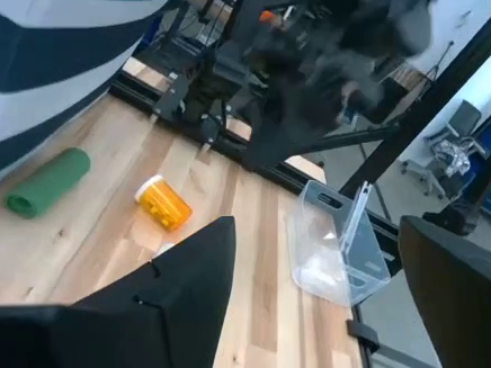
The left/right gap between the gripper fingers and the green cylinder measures 280 millimetres left.
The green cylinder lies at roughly 375 millimetres from the camera.
